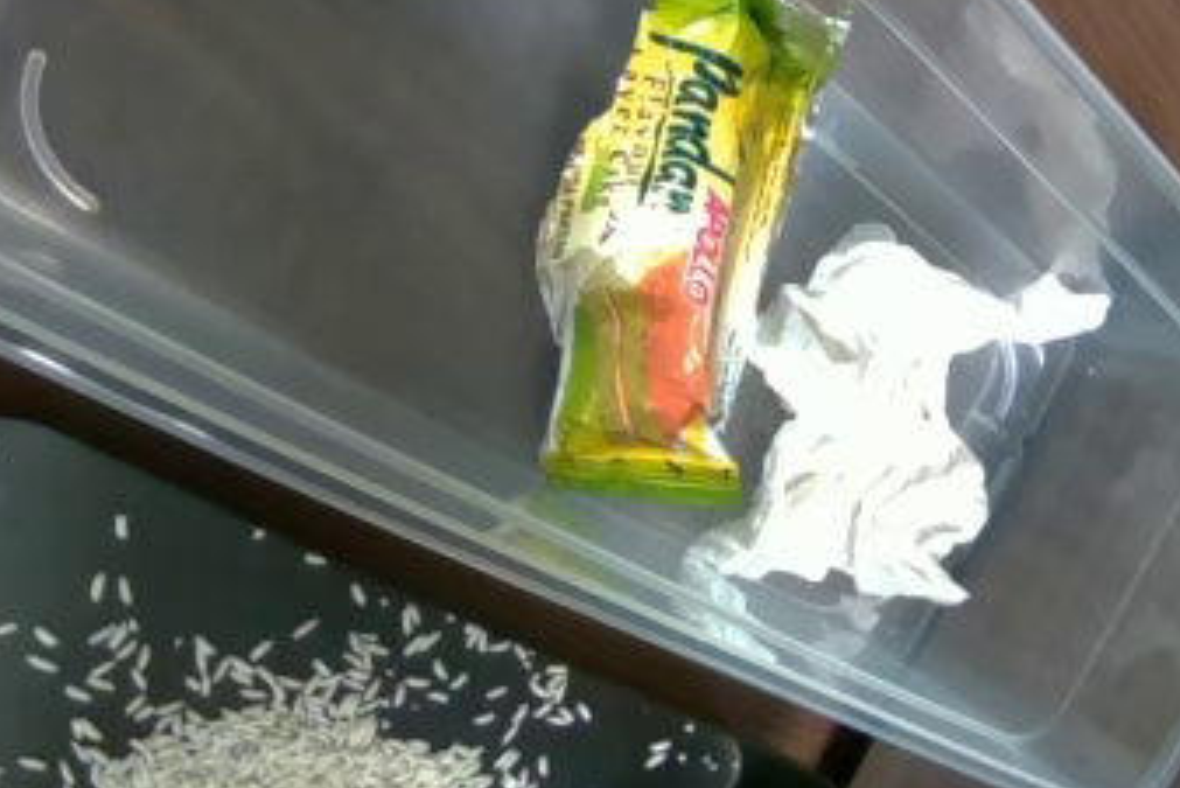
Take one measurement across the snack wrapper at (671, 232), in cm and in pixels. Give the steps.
Real size ≈ 5.2 cm
Edge pixels: (549, 205), (765, 253)
Apparent size = √((765 - 549)² + (253 - 205)²) = 221 px
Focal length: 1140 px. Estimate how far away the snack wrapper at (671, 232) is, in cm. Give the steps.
Depth = focal length · real size / apparent size = 1140 · 5.2 / 221 = 26.8 cm
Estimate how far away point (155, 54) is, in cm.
23.1
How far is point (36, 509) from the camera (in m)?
0.243
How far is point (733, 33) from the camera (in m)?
0.238
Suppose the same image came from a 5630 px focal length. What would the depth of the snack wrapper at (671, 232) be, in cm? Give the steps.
Depth = focal length · real size / apparent size = 5630 · 5.2 / 221 = 132.5 cm
